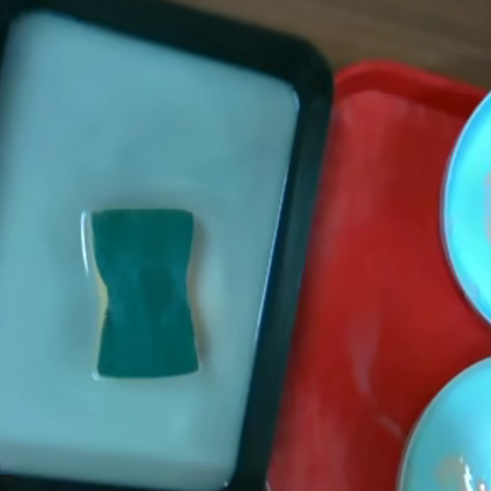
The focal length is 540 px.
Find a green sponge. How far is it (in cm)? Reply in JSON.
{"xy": [143, 294], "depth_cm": 28.2}
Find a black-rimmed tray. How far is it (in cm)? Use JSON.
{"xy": [53, 146], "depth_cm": 29.7}
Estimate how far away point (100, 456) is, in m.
0.30
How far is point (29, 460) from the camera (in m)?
0.29
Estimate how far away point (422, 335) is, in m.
0.35
